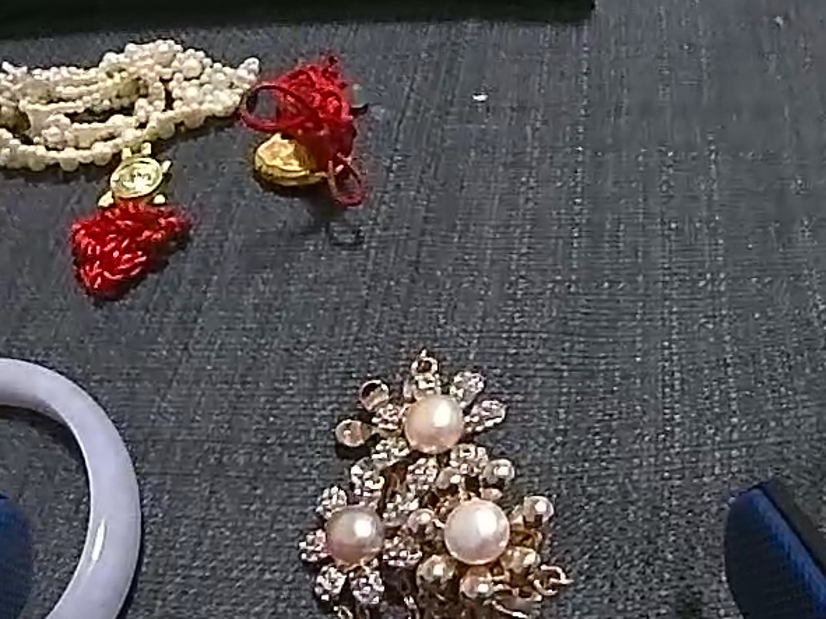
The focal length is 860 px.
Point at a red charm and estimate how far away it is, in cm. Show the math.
Position in the image: (115, 242)
Opposite edges: (77, 275), (159, 204)
Apparent size = √((159 − 77)² + (275 − 204)²) = 108 px
True size ≈ 2.3 cm
Distance = focal length × true size ÷ apparent size = 860 × 2.3 ÷ 108 = 18.3 cm
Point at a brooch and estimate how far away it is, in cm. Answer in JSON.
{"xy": [425, 526], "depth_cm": 12.1}
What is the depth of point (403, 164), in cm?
18.7
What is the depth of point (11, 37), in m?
0.23
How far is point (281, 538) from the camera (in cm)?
13.7
